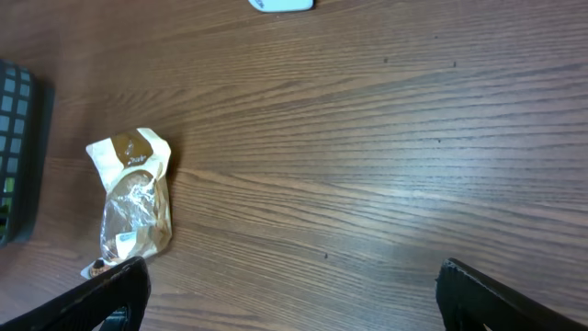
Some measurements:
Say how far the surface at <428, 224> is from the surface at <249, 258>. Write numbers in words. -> two hundred seven millimetres
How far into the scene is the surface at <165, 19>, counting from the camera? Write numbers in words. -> four hundred eighty-six millimetres
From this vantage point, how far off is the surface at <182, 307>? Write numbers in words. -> three hundred ninety-eight millimetres
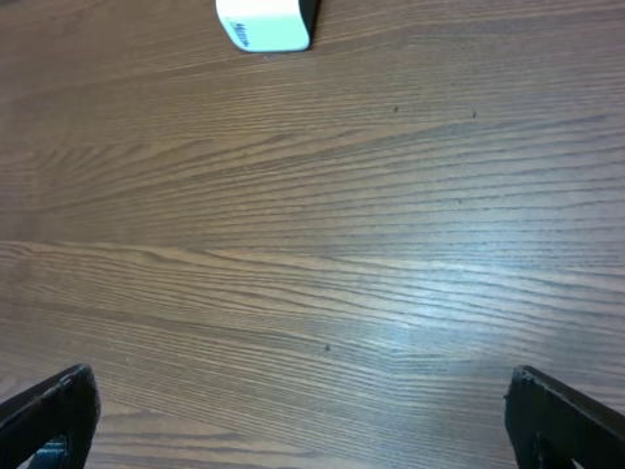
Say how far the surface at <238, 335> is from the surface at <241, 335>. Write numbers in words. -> three millimetres
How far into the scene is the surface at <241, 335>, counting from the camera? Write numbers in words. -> three hundred ninety-two millimetres
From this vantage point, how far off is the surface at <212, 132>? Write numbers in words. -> four hundred fifty-two millimetres
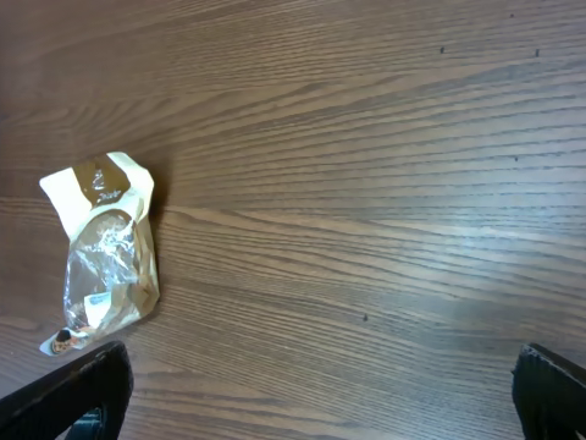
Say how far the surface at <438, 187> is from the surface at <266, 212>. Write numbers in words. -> one hundred fifty-six millimetres
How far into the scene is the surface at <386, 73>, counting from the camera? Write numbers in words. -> three hundred twenty-two millimetres
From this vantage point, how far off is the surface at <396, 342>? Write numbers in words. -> three hundred three millimetres
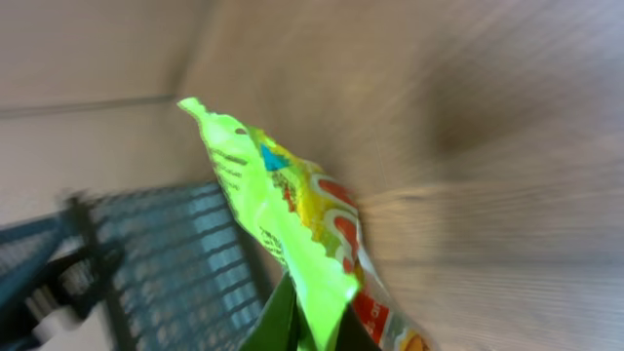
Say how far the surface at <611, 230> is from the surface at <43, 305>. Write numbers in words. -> four hundred twenty-seven millimetres
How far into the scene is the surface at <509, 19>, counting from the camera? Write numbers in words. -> two hundred eight millimetres
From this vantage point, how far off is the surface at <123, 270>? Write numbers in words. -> four hundred eighty-six millimetres
